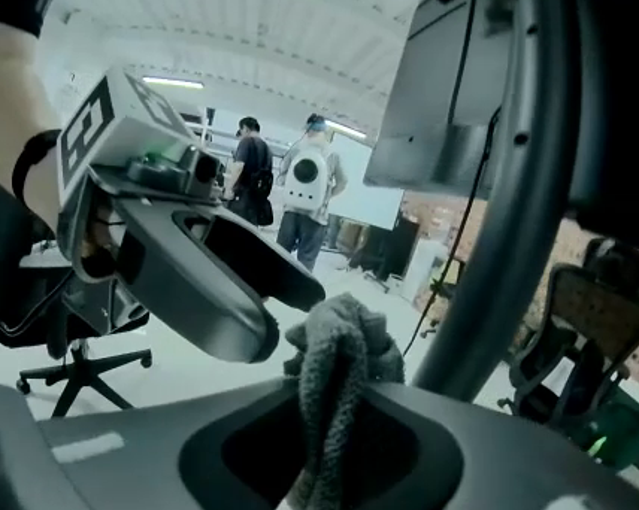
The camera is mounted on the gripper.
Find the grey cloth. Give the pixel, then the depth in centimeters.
(332, 370), 8.1 cm
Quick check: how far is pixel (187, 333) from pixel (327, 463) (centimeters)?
8.0 cm
